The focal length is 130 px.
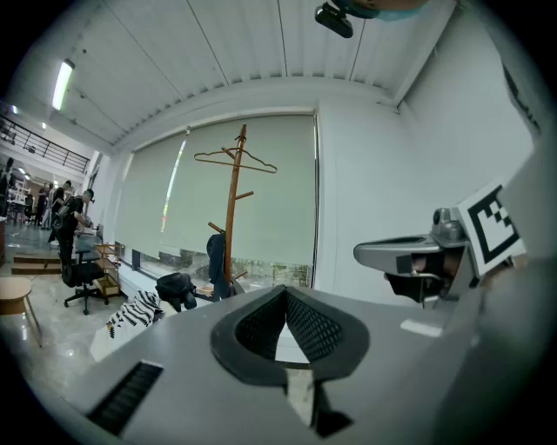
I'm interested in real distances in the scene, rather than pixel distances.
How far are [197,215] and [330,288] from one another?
4.616 ft

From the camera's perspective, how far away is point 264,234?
45.17 inches

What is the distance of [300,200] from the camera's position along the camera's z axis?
1154mm

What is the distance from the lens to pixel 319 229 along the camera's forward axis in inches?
42.97

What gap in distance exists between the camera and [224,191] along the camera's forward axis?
1251mm

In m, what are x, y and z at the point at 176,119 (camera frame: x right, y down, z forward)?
(-1.500, -1.477, 1.323)

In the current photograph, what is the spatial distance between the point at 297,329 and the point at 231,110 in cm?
199.7

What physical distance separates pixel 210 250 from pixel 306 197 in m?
0.898

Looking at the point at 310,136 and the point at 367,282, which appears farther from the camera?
the point at 310,136

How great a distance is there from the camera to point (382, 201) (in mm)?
866

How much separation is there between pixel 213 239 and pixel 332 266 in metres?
0.774

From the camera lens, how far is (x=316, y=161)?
1196mm

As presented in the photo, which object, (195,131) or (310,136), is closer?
(310,136)

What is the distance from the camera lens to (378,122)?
959 millimetres

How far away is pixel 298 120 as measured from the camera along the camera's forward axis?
4.255ft

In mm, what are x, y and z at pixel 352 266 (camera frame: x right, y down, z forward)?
(516, 326, 840)

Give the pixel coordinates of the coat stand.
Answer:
(232,209)

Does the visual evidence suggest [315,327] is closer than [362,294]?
Yes
